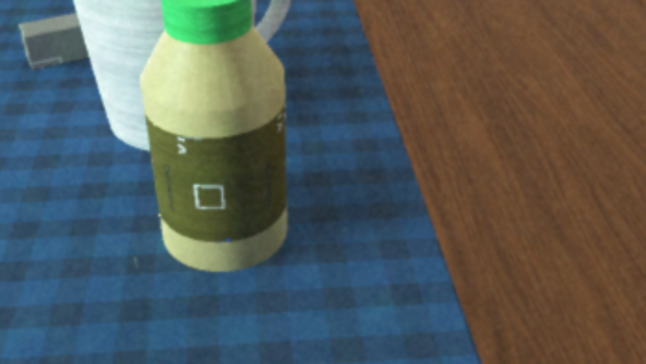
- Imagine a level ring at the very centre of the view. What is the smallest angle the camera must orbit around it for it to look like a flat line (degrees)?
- 36 degrees
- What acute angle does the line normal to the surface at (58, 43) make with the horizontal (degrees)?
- 0 degrees
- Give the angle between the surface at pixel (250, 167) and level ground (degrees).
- 90 degrees
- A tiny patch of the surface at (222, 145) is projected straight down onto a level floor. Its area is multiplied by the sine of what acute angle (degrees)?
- 0 degrees
